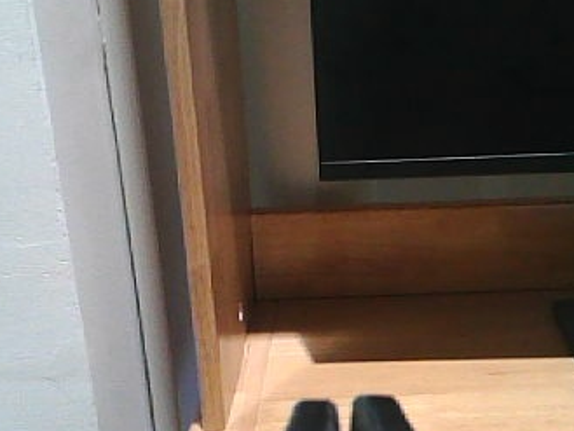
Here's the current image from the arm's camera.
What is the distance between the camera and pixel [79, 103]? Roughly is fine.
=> 564 mm from the camera.
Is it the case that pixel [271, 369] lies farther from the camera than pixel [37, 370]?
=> Yes
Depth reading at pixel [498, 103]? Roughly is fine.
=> Close to 549 mm.
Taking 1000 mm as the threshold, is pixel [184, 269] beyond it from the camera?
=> No
